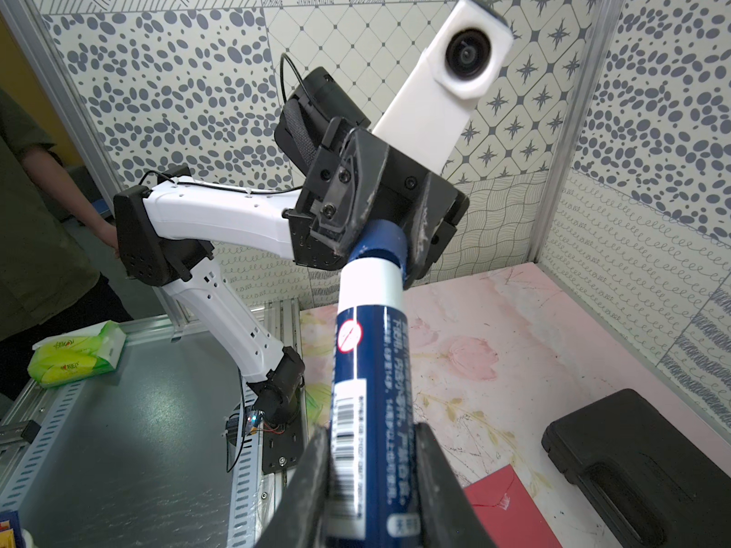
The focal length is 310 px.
Along the camera's viewing axis, the spot at pixel (284, 283) is 32 inches out.
Measured from the camera, the spot at pixel (349, 328) is 4 inches away.
From the lens, the spot at pixel (574, 122) is about 29 inches away.
Between the spot at pixel (589, 160) and the spot at pixel (23, 449), the nearer to the camera turns out to be the spot at pixel (23, 449).
The real-world distance between the spot at pixel (284, 283) and the spot at pixel (711, 366) is approximately 35 inches.
